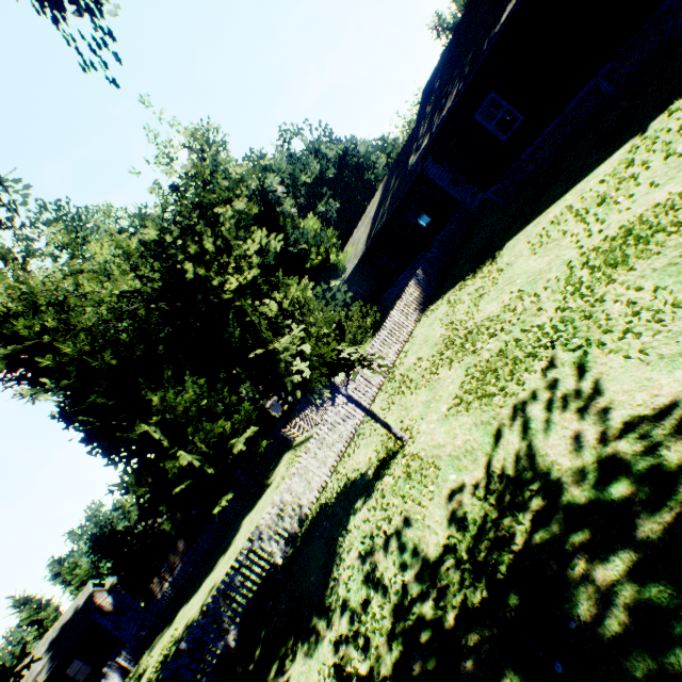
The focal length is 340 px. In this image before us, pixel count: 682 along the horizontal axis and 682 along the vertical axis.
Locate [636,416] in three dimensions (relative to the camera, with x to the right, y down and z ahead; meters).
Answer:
(3.28, 0.83, 3.78)

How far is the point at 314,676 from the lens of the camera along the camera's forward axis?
233 inches

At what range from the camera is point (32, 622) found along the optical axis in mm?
53562

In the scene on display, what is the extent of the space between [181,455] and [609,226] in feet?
74.6

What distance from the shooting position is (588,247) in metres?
6.65

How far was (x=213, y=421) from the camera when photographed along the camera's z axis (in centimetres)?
2377

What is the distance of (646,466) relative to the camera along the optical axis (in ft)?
10.9

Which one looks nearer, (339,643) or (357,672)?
(357,672)

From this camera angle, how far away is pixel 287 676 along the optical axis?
6.72 m

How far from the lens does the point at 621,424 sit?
3.88 m

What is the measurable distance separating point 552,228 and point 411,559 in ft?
28.0

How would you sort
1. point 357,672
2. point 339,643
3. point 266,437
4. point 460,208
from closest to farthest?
point 357,672 → point 339,643 → point 460,208 → point 266,437

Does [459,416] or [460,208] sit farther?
[460,208]

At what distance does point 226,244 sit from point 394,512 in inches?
243

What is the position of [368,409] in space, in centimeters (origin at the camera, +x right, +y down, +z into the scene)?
(64, 162, 804)

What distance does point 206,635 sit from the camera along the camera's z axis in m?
8.91

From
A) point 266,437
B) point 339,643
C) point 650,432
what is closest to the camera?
point 650,432

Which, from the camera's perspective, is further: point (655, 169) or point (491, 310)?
point (491, 310)

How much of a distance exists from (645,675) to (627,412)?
2437 mm

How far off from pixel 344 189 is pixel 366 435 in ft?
113

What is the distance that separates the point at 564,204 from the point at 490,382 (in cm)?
635

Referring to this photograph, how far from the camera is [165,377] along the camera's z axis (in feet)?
77.6

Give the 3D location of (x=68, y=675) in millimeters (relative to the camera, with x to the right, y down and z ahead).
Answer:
(-20086, 24645, 25156)
